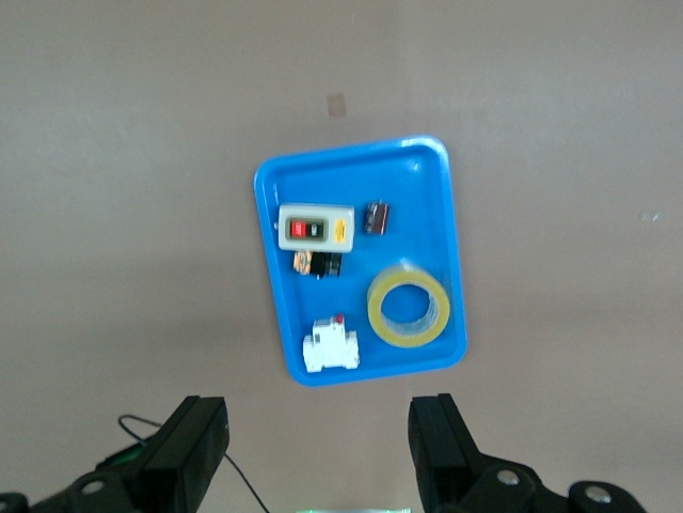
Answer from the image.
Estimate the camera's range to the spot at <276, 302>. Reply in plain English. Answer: From the viewpoint of this photo, the spot at <276, 302> is 22.9 inches away.
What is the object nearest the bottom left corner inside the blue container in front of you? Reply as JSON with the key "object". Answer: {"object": "white circuit breaker"}
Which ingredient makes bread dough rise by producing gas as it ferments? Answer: Yeast
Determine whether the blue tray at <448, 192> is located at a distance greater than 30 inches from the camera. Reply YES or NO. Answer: NO.
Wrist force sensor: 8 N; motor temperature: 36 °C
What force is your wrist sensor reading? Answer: 8 N
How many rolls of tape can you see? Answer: Just one roll
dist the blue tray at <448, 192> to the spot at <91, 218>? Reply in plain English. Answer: The estimated distance from the spot at <91, 218> to the blue tray at <448, 192> is 20.0 inches.
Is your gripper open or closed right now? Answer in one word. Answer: Open
